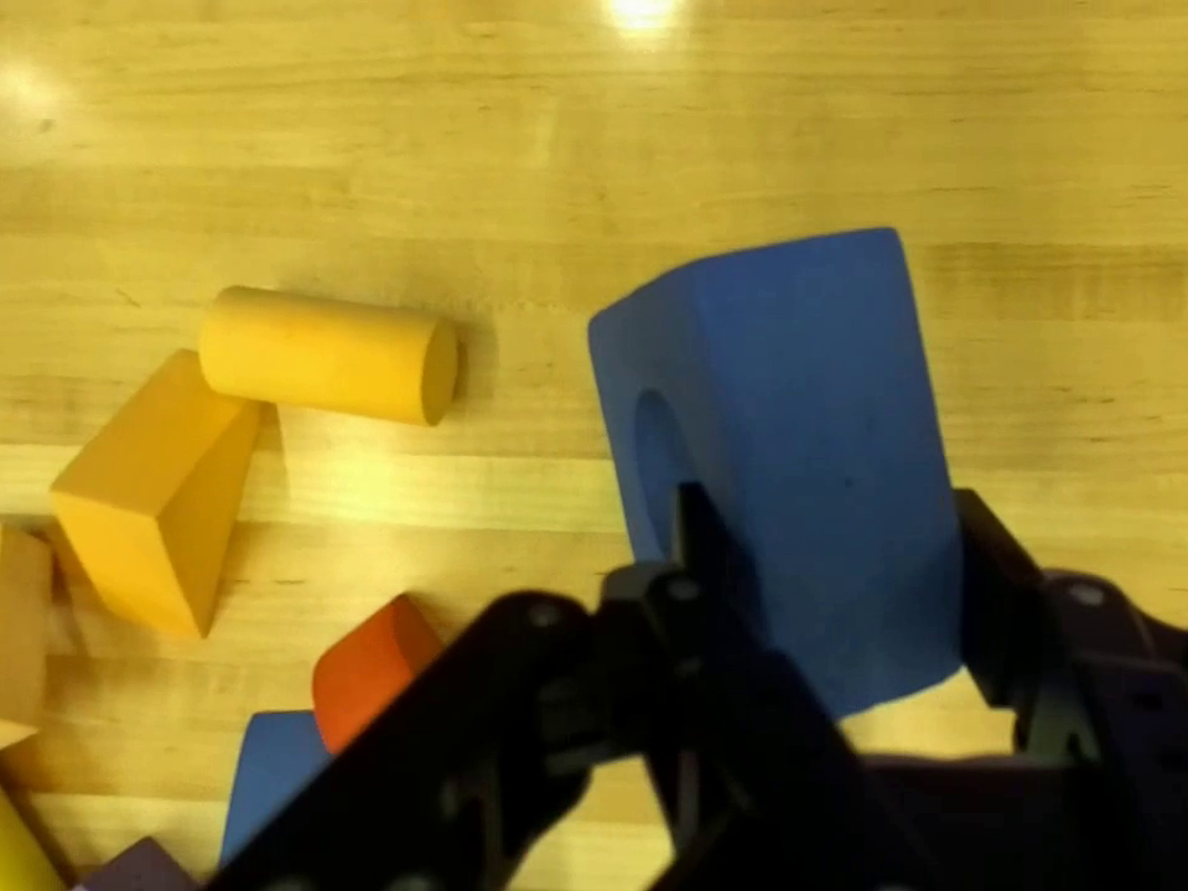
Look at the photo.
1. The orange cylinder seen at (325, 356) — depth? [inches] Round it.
12
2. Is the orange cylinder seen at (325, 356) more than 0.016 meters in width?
yes
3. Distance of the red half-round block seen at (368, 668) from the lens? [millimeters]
301
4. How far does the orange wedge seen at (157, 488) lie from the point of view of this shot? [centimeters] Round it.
29
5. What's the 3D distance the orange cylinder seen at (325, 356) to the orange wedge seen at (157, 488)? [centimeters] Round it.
7
